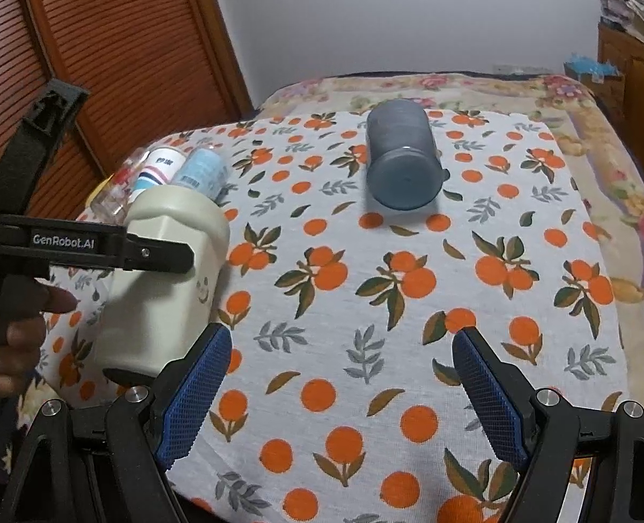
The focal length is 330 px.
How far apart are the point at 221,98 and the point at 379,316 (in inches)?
54.94

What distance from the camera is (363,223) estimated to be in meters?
0.28

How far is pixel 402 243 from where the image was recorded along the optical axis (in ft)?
0.83

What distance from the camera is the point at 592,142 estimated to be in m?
0.66

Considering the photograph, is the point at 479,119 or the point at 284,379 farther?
the point at 479,119

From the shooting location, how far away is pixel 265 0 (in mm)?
1707

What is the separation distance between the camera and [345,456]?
15.8cm

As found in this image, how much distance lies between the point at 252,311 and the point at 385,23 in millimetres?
2128

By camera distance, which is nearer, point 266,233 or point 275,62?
point 266,233

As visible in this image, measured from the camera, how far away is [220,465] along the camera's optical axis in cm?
16.5

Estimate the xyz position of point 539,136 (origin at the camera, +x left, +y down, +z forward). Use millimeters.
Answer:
(-254, -143, 306)

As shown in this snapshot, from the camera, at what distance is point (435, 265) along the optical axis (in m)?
0.23

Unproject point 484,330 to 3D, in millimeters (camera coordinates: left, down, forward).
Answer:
(-101, 45, 186)

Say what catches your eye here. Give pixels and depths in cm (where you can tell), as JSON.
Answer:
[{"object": "white cloth", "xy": [351, 313], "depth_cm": 22.1}, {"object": "blue cup", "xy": [401, 163], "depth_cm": 23.9}, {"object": "bed", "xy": [634, 227]}, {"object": "table", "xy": [404, 313], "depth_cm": 21.0}]

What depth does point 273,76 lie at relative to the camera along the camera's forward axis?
7.131 feet

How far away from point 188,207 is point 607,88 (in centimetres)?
194.3

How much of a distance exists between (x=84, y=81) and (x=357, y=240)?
3.235ft

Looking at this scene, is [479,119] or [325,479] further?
[479,119]
